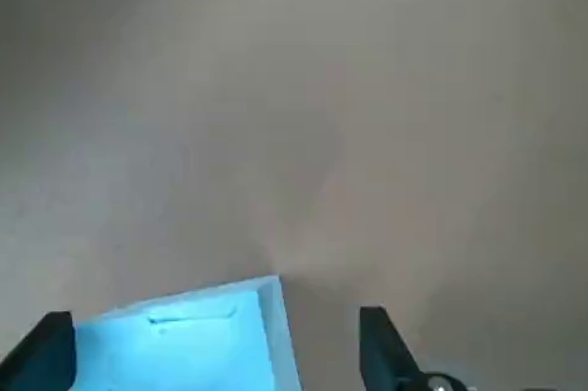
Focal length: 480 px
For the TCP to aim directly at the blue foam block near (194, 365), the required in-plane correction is 0.8 centimeters left and 1.2 centimeters down.
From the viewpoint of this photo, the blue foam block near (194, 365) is 14.6 centimeters away.
